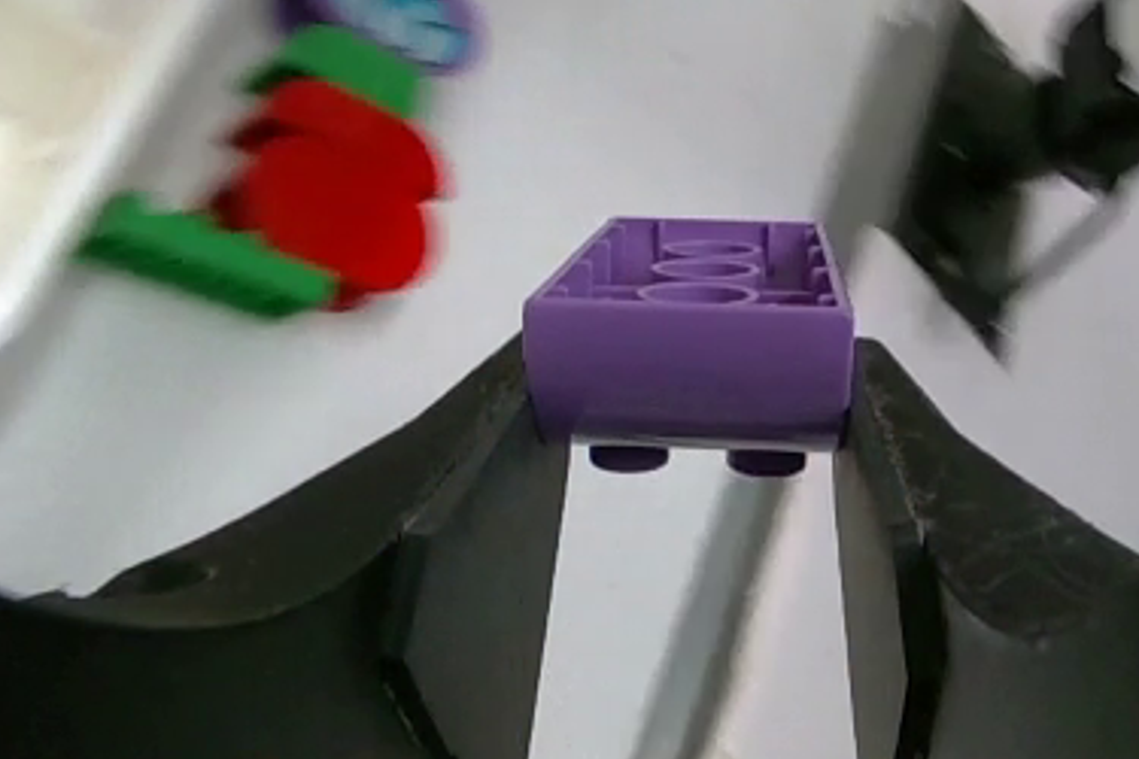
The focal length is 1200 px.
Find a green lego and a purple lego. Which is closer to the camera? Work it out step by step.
Green lego: at (174, 247), depth ≈ 31.0 cm
Purple lego: at (700, 335), depth ≈ 11.7 cm
Comparison: 11.7 < 31.0
Closer: purple lego
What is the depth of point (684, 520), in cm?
46.7
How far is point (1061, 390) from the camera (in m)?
0.725
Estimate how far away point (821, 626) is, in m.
0.507
